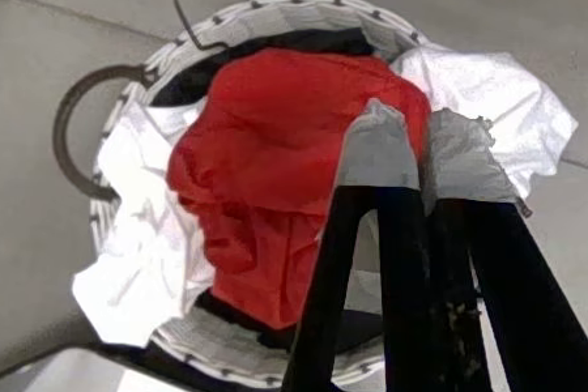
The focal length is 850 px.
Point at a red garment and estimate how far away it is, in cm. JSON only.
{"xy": [254, 160], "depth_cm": 68.6}
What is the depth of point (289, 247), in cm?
67.5
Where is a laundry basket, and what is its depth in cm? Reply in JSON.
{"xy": [213, 345], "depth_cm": 79.5}
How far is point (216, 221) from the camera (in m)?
0.695
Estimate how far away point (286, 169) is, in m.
0.677
